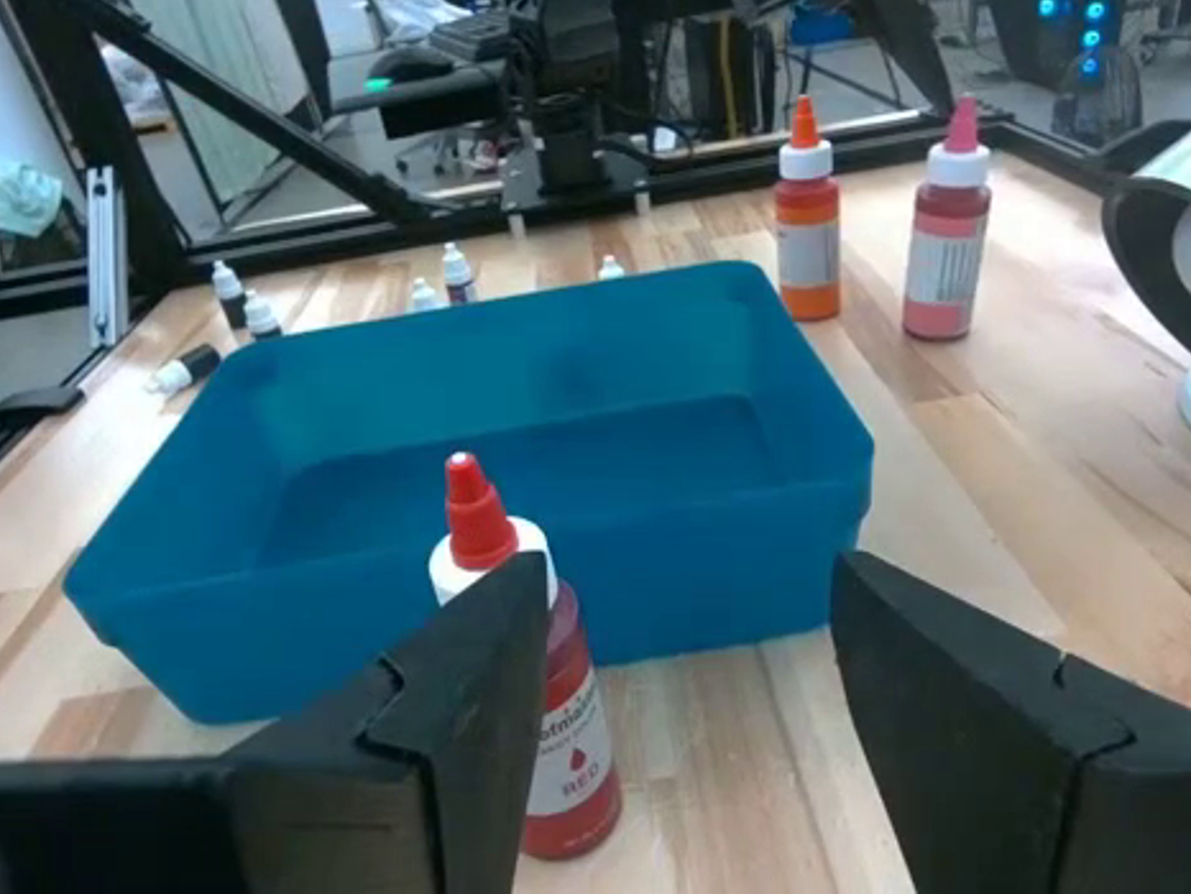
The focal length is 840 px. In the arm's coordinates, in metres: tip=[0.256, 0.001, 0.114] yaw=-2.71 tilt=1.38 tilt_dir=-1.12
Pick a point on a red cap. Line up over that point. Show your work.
Red cap: pixel (481, 524)
Going straight down, the gripper lands: below the image
Error right in the image ≈ -0.038 m
Error up in the image ≈ 0.051 m
Image right, in the arm's axes = (cos(yaw), sin(yaw)) = (cos(-2.71), sin(-2.71)) = (-0.908, -0.418)
Image up, in the arm's axes = (-sin(yaw), cos(yaw)) = (0.418, -0.908)
Move = error right · image right + error up · image up = -0.038 · (-0.908, -0.418) + 0.051 · (0.418, -0.908) = (0.056, -0.030) m
New position = tip + move = (0.256, 0.001) + (0.056, -0.030) = (0.312, -0.029) m
Distance to move = √(0.056² + (-0.030)²) = 0.064 m
Already lined up (within 0.02 m)? 0.064 ≥ 0.02, so no
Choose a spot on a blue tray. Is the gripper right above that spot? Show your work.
Blue tray: pixel (645, 407)
Going straight down, the gripper lands: below the image
Error right in the image ≈ -0.005 m
Error up in the image ≈ 0.285 m
Image right, in the arm's axes = (cos(yaw), sin(yaw)) = (cos(-2.71), sin(-2.71)) = (-0.908, -0.418)
Image up, in the arm's axes = (-sin(yaw), cos(yaw)) = (0.418, -0.908)
Move = error right · image right + error up · image up = -0.005 · (-0.908, -0.418) + 0.285 · (0.418, -0.908) = (0.124, -0.257) m
New position = tip + move = (0.256, 0.001) + (0.124, -0.257) = (0.380, -0.256) m
Distance to move = √(0.124² + (-0.257)²) = 0.285 m
Lined up (within 0.02 m)? 0.285 ≥ 0.02, so no
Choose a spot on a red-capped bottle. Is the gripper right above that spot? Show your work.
Red-capped bottle: pixel (952, 195)
Going straight down, the gripper lands: below the image
Error right in the image ≈ 0.151 m
Error up in the image ≈ 0.320 m
Image right, in the arm's axes = (cos(yaw), sin(yaw)) = (cos(-2.71), sin(-2.71)) = (-0.908, -0.418)
Image up, in the arm's axes = (-sin(yaw), cos(yaw)) = (0.418, -0.908)
Move = error right · image right + error up · image up = 0.151 · (-0.908, -0.418) + 0.320 · (0.418, -0.908) = (-0.003, -0.354) m
New position = tip + move = (0.256, 0.001) + (-0.003, -0.354) = (0.253, -0.353) m
Distance to move = √((-0.003)² + (-0.354)²) = 0.354 m
Lined up (within 0.02 m)? 0.354 ≥ 0.02, so no
